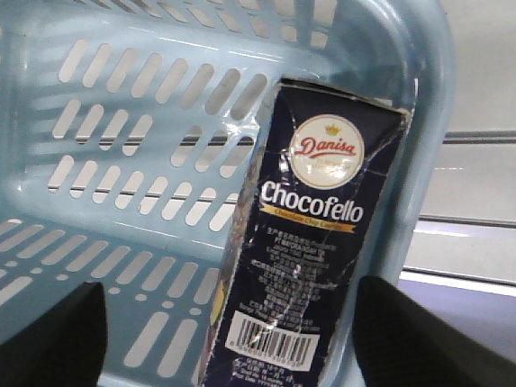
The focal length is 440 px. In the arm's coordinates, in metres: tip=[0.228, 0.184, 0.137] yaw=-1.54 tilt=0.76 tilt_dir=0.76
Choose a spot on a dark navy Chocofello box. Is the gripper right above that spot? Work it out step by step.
Dark navy Chocofello box: at (309, 261)
Spot straight below the gripper: (269, 308)
Error right in the picture ≈ 0.014 m
Error up in the picture ≈ 0.015 m
Picture right, in the arm's axes = (cos(yaw), sin(yaw)) = (cos(-1.54), sin(-1.54)) = (0.031, -1.000)
Picture up, in the arm's axes = (-sin(yaw), cos(yaw)) = (1.000, 0.031)
Move = error right × picture right + error up × picture up = 0.014 × (0.031, -1.000) + 0.015 × (1.000, 0.031) = (0.015, -0.014) m
Goal = tip + move = (0.228, 0.184) + (0.015, -0.014) = (0.243, 0.170) m
Length of the move = √(0.015² + (-0.014)²) = 0.021 m
Lined up (within 0.02 m)? 0.021 ≥ 0.02, so no
